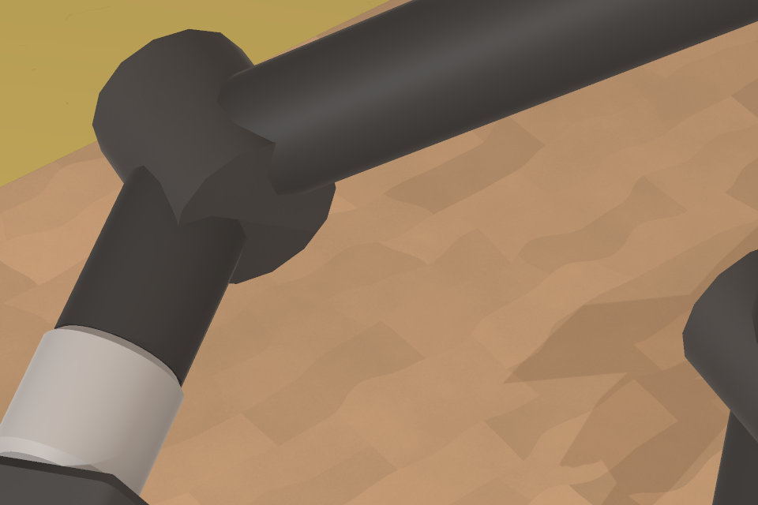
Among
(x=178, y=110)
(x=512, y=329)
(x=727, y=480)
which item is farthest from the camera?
(x=512, y=329)

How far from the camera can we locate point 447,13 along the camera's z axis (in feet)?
2.425

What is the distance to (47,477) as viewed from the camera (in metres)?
0.733

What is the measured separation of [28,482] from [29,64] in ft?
5.139

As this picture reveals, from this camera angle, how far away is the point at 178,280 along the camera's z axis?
76.4cm

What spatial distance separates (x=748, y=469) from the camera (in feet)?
2.703

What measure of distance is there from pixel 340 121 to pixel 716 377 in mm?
145

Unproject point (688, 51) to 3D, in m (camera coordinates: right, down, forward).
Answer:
(0.131, -0.085, 1.136)

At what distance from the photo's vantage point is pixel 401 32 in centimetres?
74.6

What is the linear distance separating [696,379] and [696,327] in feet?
0.618

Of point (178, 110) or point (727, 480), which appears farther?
point (727, 480)

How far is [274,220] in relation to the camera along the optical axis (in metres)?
0.787

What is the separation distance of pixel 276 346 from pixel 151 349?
248 millimetres

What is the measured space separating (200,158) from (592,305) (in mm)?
294

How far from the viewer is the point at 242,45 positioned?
2.302 m

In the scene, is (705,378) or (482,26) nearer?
(482,26)

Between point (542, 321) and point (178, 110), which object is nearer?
point (178, 110)

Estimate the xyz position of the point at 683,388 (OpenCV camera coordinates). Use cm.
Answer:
(11.2, 5.0, 99.5)

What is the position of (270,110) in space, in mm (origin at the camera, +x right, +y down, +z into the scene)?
(-31, -40, 765)

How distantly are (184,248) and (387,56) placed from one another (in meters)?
0.081

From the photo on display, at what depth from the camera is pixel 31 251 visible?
1.034 m

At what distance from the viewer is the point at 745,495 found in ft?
2.728

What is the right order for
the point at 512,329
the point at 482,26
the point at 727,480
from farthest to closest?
the point at 512,329 > the point at 727,480 > the point at 482,26
